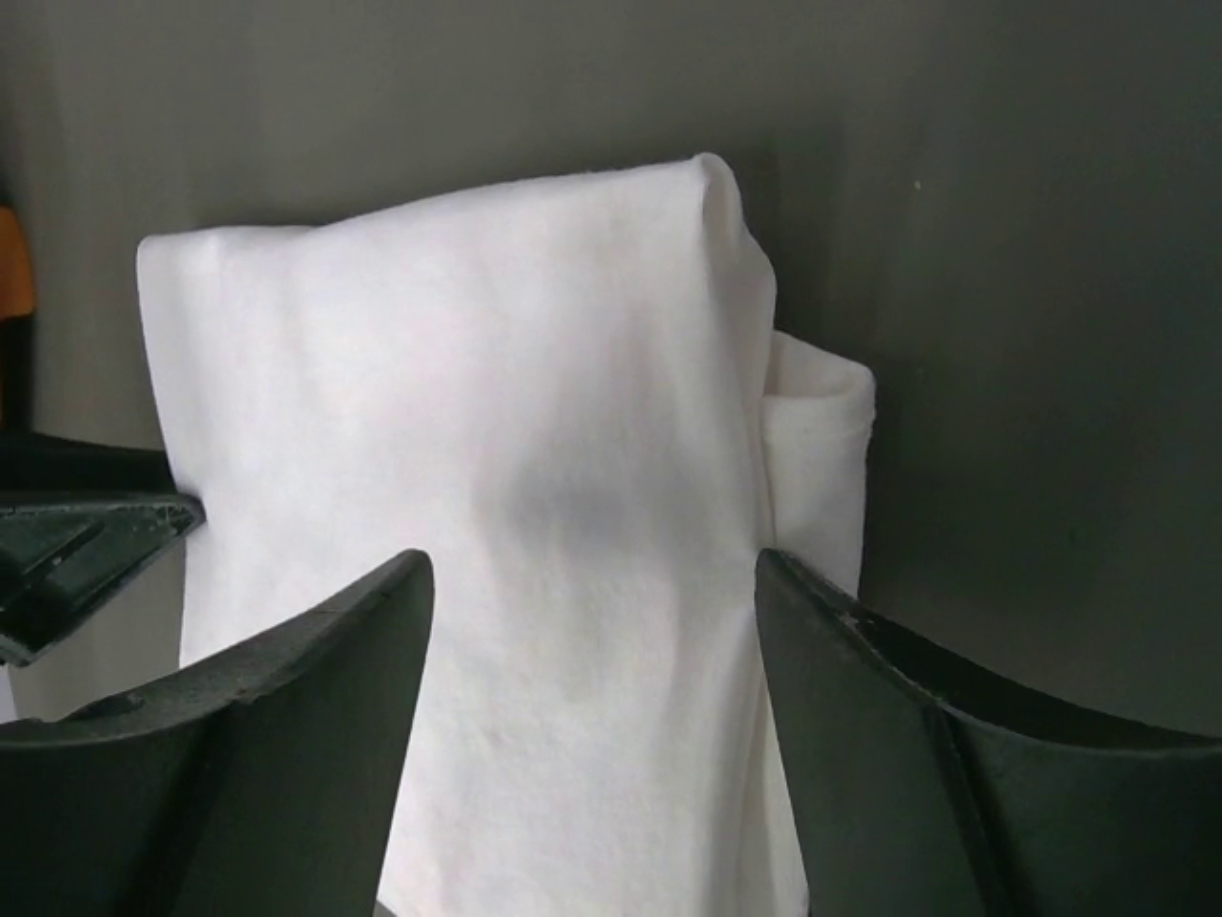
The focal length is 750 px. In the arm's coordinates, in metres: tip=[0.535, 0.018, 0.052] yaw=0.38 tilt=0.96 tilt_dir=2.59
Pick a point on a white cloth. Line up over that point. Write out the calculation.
White cloth: at (506, 381)
Spot straight below the gripper: (621, 556)
Gap right in the image ≈ -0.032 m
Gap up in the image ≈ 0.035 m
Image right, in the arm's axes = (cos(yaw), sin(yaw)) = (cos(0.38), sin(0.38)) = (0.929, 0.371)
Image up, in the arm's axes = (-sin(yaw), cos(yaw)) = (-0.371, 0.929)
Move = gap right × image right + gap up × image up = -0.032 × (0.929, 0.371) + 0.035 × (-0.371, 0.929) = (-0.043, 0.021) m
Goal = tip + move = (0.535, 0.018) + (-0.043, 0.021) = (0.492, 0.039) m
Length of the move = √((-0.043)² + 0.021²) = 0.048 m
Lined up already (within 0.02 m)? 0.048 ≥ 0.02, so no
